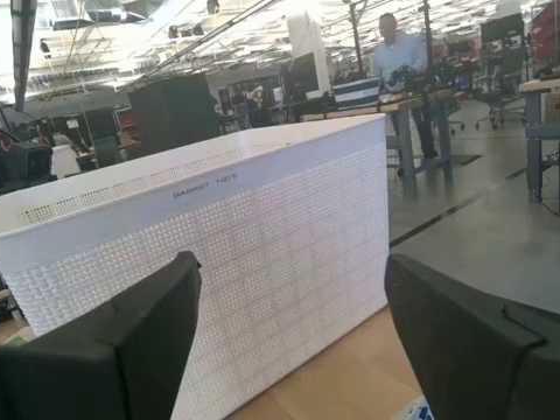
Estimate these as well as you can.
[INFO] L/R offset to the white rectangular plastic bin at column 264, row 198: left: 0.009 m
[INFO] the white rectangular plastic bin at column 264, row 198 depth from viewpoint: 0.311 m
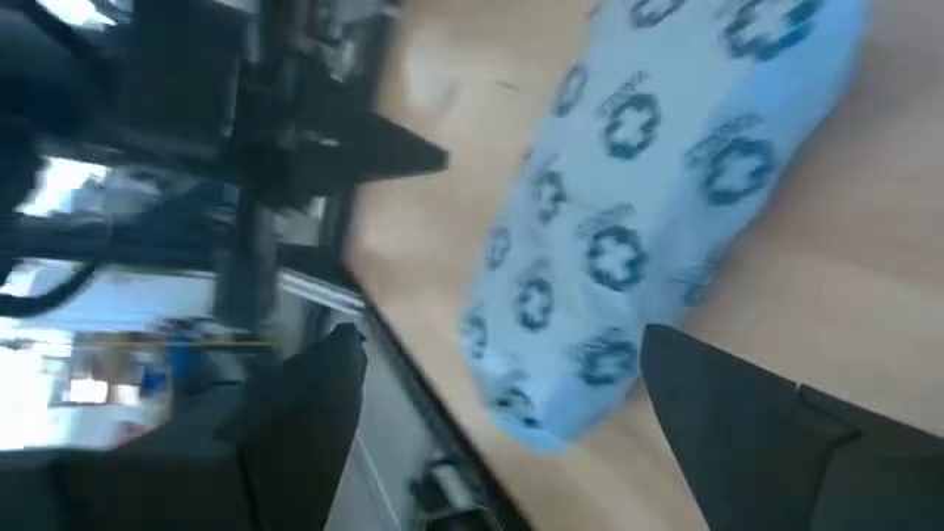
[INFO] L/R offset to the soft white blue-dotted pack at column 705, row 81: right: 0.060 m
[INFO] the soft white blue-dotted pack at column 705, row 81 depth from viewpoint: 0.143 m
